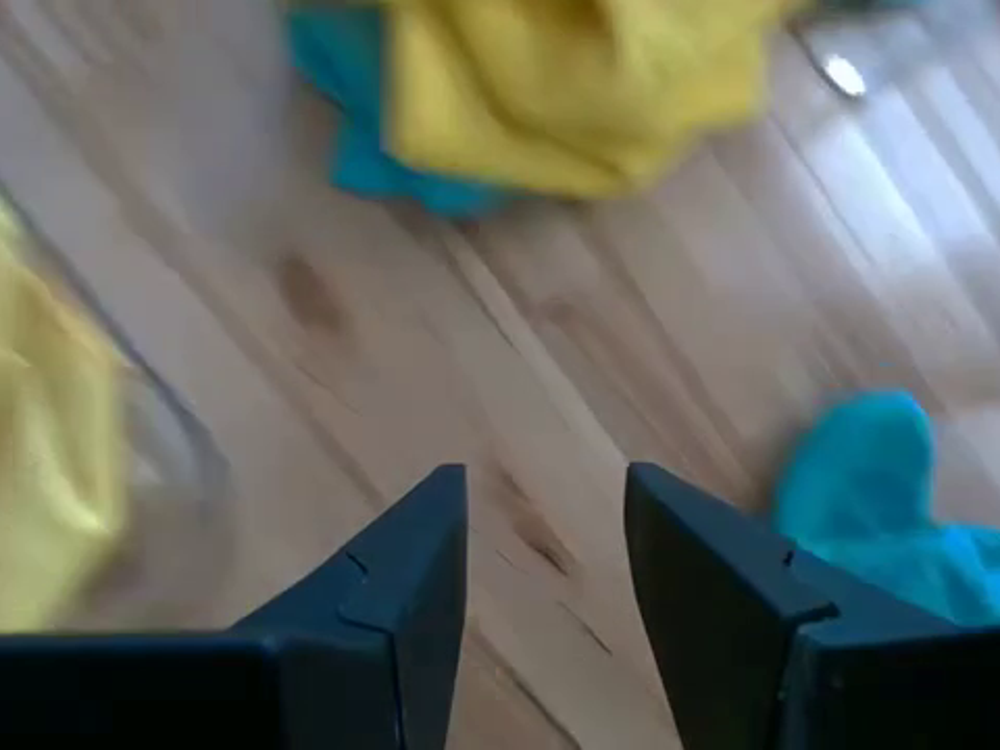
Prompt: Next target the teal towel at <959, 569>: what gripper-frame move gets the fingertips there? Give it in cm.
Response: 19.5 cm right, 12.8 cm down, 15.2 cm forward.

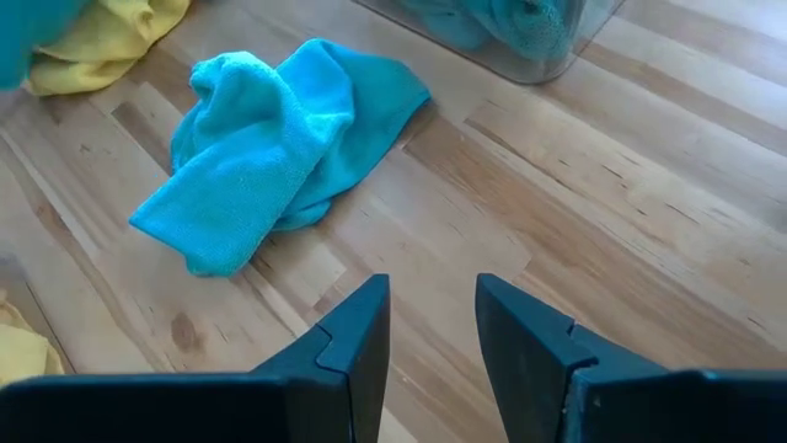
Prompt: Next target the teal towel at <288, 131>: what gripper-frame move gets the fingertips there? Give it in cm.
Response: 8.2 cm left, 2.1 cm up, 16.0 cm forward.

